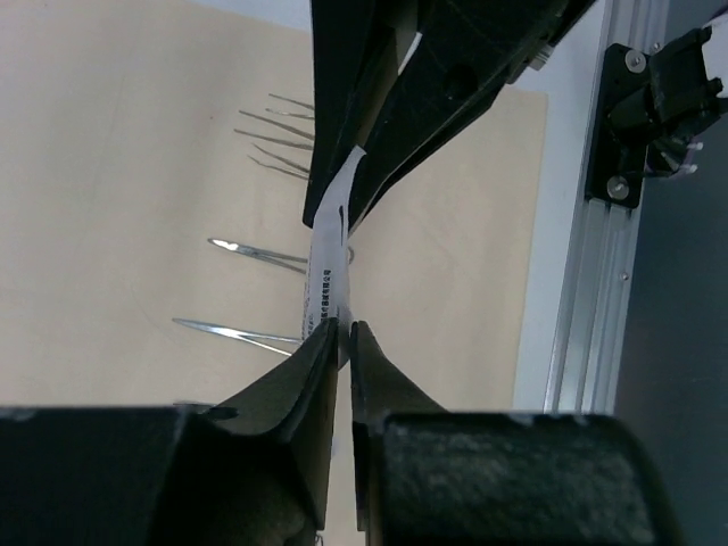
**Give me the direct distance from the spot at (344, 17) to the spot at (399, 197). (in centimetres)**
37

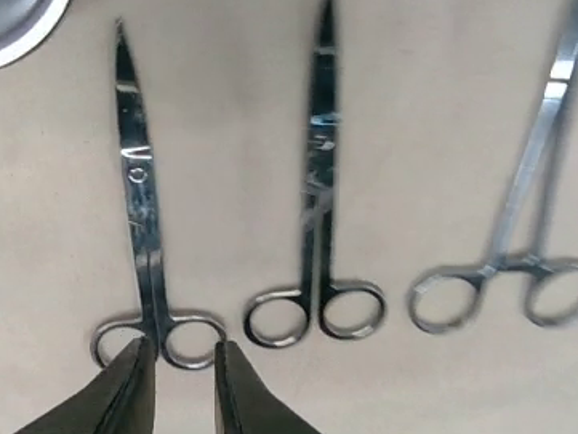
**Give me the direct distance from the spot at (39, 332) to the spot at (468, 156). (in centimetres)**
16

